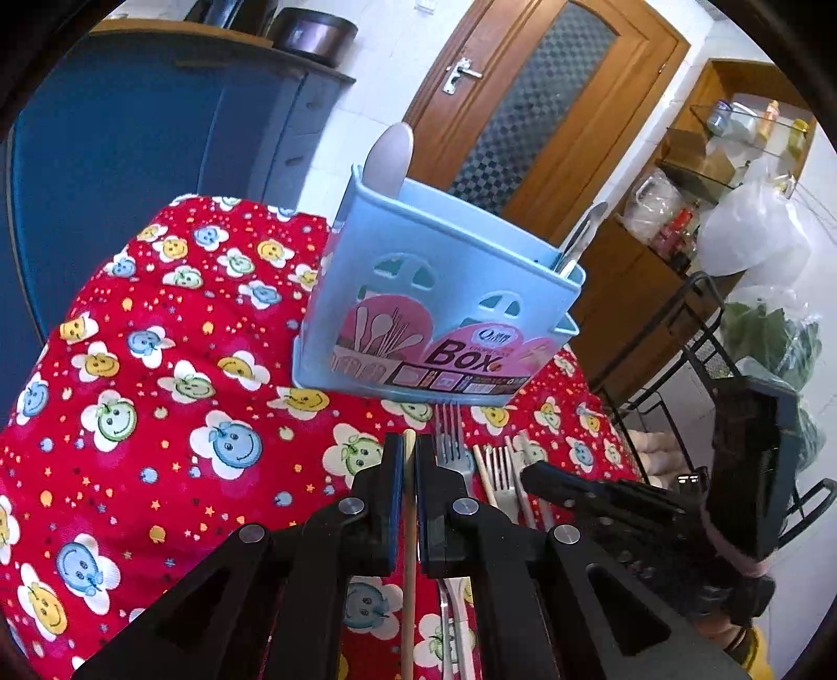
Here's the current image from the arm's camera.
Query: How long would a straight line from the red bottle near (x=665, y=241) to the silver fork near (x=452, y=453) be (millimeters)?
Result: 1093 mm
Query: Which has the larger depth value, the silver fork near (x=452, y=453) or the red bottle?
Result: The red bottle
